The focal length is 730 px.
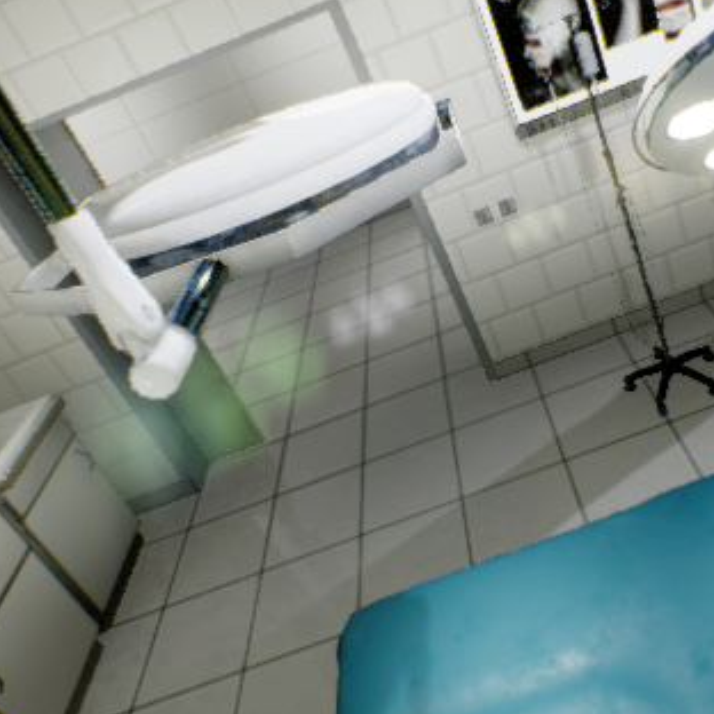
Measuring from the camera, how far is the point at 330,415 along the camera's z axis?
449 cm

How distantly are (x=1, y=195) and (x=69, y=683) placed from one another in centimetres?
215

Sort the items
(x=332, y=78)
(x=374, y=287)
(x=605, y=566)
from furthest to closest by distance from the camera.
1. (x=332, y=78)
2. (x=374, y=287)
3. (x=605, y=566)

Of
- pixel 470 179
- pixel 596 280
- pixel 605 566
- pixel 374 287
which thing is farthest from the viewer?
pixel 374 287

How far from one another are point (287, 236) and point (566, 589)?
47.5 inches

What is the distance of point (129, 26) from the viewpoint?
315cm

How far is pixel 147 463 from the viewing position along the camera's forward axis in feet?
14.4

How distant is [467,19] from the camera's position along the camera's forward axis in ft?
10.0

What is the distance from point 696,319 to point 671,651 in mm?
2578

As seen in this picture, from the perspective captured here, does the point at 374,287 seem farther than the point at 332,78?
No

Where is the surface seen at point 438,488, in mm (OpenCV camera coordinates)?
(408, 603, 3558)

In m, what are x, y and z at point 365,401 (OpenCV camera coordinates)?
(0.08, 0.24, 4.45)

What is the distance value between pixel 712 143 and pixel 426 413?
9.20ft

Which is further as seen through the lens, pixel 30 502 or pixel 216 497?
pixel 216 497

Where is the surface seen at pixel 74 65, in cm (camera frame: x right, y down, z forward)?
(-120, -128, 325)

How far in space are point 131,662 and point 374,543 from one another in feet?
3.82

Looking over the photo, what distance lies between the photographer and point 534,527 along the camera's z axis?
3094mm

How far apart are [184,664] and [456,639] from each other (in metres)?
2.02

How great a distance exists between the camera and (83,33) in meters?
3.17

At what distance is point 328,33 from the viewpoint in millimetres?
6053

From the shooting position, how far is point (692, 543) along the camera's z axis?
164 cm

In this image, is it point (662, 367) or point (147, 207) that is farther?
point (662, 367)

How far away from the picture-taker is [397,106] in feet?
3.35
